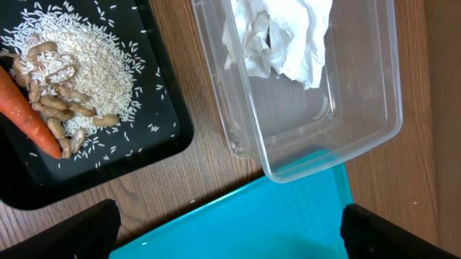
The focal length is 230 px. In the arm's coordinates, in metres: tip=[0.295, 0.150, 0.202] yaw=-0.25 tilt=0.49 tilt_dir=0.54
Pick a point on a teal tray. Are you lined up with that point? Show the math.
Teal tray: pixel (274, 220)
Where the gripper would land: (171, 137)
Gap right in the picture ≈ 0.150 m
Gap up in the picture ≈ -0.132 m
Picture right, in the arm's axes = (cos(yaw), sin(yaw)) = (cos(-0.25), sin(-0.25)) = (0.969, -0.247)
Picture up, in the arm's axes = (-sin(yaw), cos(yaw)) = (0.247, 0.969)
Move = gap right × picture right + gap up × picture up = 0.150 × (0.969, -0.247) + (-0.132) × (0.247, 0.969) = (0.113, -0.165) m
Goal = tip + move = (0.295, 0.150) + (0.113, -0.165) = (0.408, -0.015) m
Length of the move = √(0.113² + (-0.165)²) = 0.200 m
Lined up (within 0.02 m)? 0.200 ≥ 0.02, so no
